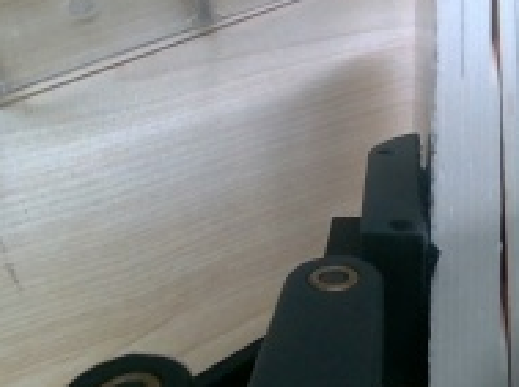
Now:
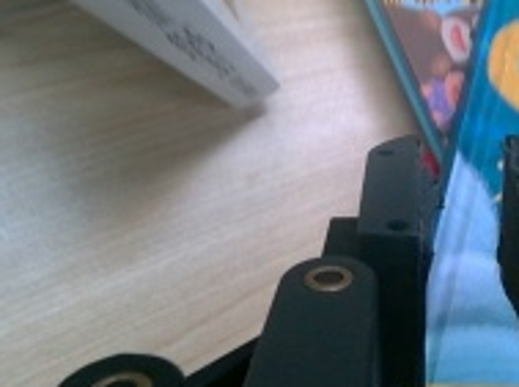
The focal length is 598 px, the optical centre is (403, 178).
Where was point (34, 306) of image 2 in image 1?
[246, 237]
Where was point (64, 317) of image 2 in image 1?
[265, 247]
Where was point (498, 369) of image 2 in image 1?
out of view
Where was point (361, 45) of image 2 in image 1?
hidden
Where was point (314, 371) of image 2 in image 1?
on the gripper
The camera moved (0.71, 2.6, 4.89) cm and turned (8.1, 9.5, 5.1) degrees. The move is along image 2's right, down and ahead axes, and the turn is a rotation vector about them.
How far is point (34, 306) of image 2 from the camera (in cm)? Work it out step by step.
In image 1: (246, 237)
Lens distortion: small
With the camera's turn undone = (246, 237) rotated by (-8.1, -9.5, -5.1) degrees = (139, 350)
Parallax in x = 139 - 34 = 105 px
Pixels from centre = 139 - 403 = -264 px
Depth = (focal length * move right - pixels from centre * move ahead) / parallax = (598 * 0.71 - (-264) * 4.89) / 105 = (424.58 - (-1290.96)) / 105 = 1715.54 / 105 = 16.3 cm
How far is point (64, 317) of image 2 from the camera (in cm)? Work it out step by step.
In image 1: (265, 247)
Lens distortion: small
With the camera's turn undone = (265, 247) rotated by (-8.1, -9.5, -5.1) degrees = (161, 359)
Parallax in x = 161 - 64 = 97 px
Pixels from centre = 161 - 403 = -242 px
Depth = (focal length * move right - pixels from centre * move ahead) / parallax = (598 * 0.71 - (-242) * 4.89) / 97 = (424.58 - (-1183.38)) / 97 = 1607.96 / 97 = 16.6 cm
